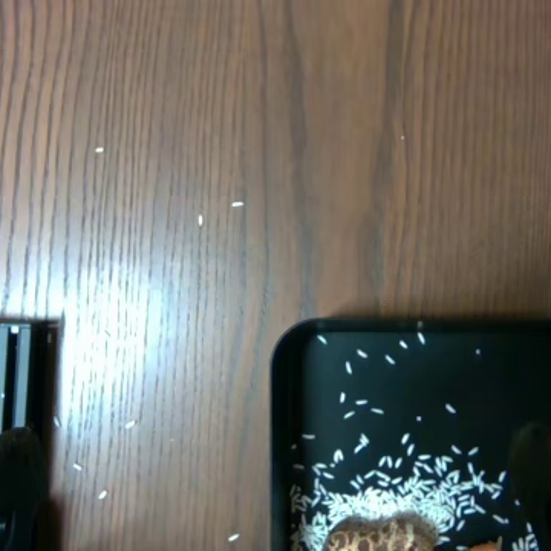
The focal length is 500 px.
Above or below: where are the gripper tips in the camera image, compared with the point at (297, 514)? above
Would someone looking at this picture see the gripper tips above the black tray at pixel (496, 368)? no
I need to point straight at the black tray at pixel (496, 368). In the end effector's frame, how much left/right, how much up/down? 127 mm right and 101 mm down
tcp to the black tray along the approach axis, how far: 164 mm
